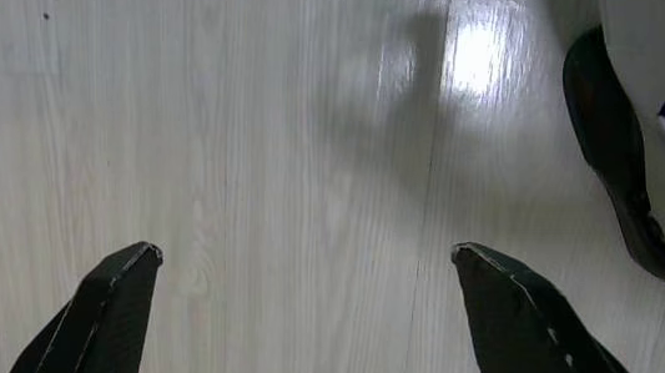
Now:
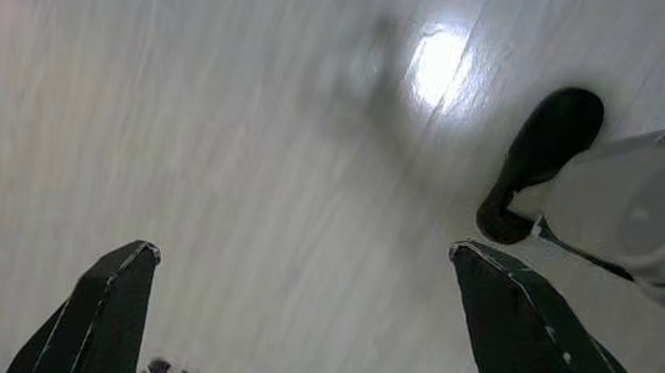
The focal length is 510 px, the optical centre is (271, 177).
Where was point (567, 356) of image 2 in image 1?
on the gripper
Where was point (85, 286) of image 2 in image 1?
on the gripper
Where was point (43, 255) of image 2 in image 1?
out of view
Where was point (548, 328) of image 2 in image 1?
on the gripper
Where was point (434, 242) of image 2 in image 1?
hidden
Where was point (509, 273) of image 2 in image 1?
on the gripper
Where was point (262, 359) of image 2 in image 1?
out of view
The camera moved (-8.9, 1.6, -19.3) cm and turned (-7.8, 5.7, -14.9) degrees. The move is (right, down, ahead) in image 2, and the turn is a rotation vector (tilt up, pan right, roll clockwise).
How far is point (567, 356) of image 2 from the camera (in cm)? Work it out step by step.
Same point in image 1: it moves with the camera, so can't triangulate
Depth by eye: about 7.4 cm
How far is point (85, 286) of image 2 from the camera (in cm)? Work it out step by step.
Same point in image 1: it moves with the camera, so can't triangulate
Depth by eye: about 8.7 cm
